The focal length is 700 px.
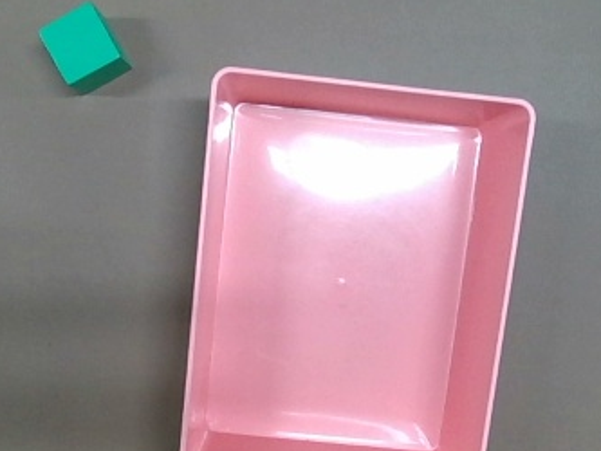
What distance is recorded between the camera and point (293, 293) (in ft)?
2.089

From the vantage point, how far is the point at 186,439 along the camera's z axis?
0.544m

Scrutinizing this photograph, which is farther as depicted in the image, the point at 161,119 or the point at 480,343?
the point at 161,119

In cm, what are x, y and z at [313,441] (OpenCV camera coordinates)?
(1.2, 20.3, 63.9)

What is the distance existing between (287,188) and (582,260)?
0.278 meters

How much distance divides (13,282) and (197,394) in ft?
0.665

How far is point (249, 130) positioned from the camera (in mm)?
630

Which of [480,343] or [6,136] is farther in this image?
[6,136]

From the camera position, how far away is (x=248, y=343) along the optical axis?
63.8 centimetres

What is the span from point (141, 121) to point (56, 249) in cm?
13.9

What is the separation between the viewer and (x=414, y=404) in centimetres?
64.5

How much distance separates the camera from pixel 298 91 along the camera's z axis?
1.898ft

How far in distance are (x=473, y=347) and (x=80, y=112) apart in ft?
1.313

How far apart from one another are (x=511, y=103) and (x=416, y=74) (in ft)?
0.377

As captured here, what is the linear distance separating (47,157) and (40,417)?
0.789 ft

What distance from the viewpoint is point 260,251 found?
0.635 metres

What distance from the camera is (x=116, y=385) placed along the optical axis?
63.5 centimetres

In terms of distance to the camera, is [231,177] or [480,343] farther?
[231,177]

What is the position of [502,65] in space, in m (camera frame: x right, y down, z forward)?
(0.177, -0.139, 0.635)

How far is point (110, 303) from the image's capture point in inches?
24.88

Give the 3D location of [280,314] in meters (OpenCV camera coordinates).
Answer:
(-0.019, 0.083, 0.638)
